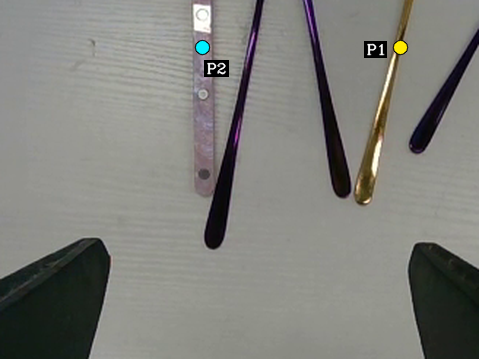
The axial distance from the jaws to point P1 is 20.4 centimetres.
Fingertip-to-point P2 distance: 21.1 centimetres.
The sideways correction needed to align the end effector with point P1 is 7.8 centimetres right.
